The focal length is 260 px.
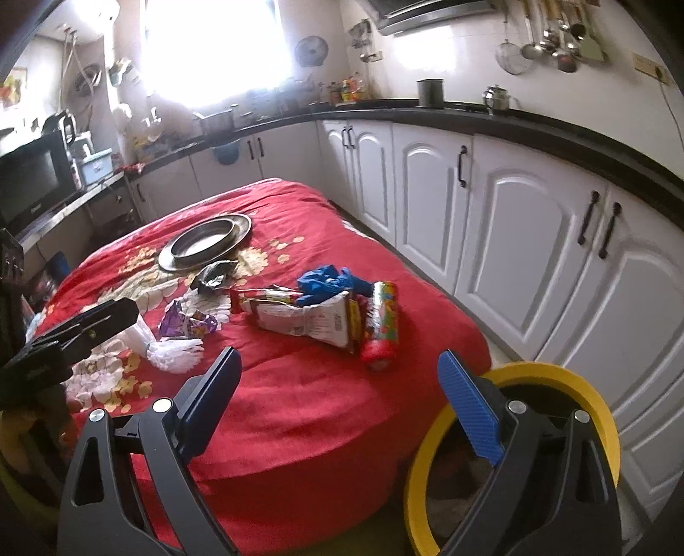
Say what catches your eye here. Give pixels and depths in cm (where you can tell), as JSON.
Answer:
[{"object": "yellow-rimmed bin", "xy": [594, 411]}, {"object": "red tablecloth", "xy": [299, 406], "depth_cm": 20.3}]

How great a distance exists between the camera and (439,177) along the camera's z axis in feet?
2.524

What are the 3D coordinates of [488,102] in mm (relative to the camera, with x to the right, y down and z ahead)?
(602, -725, 754)

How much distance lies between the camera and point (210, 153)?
4.301 ft

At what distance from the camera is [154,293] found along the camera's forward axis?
1.090 ft

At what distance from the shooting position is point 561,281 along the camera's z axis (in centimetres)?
46.9

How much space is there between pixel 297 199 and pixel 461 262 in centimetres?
59.1

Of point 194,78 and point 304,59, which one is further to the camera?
point 304,59

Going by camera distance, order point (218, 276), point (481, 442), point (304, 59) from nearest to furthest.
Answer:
1. point (481, 442)
2. point (218, 276)
3. point (304, 59)

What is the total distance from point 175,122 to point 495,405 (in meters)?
2.192

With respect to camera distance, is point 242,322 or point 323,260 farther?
point 323,260

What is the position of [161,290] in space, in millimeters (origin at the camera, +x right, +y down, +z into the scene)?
(-277, 14, 339)

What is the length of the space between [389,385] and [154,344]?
0.819 feet

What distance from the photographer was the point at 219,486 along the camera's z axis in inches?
5.73

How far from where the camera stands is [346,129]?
119.2 cm

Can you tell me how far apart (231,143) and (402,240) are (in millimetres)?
1110

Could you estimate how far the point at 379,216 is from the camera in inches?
49.37

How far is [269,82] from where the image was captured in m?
1.564
